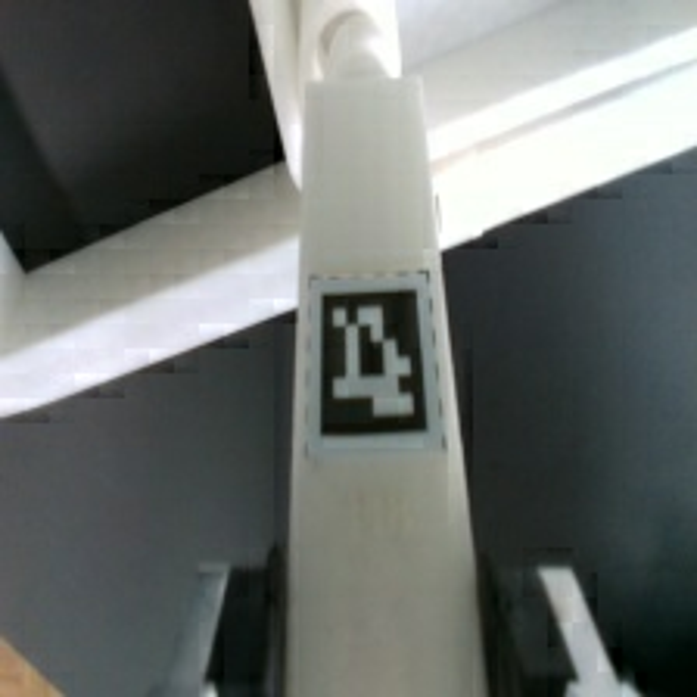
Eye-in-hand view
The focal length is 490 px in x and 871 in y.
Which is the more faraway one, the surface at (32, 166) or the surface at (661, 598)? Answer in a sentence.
The surface at (661, 598) is farther.
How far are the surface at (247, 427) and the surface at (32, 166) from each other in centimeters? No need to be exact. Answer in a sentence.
I get 13 cm.
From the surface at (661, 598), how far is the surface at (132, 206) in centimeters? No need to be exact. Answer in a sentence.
My estimate is 42 cm.
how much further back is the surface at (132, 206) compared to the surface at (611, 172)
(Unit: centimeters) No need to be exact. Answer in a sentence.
Depth difference is 3 cm.
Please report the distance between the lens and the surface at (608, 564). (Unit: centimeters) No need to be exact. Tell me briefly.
Estimated at 37 cm.
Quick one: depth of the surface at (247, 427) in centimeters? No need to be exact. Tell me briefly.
About 28 cm.
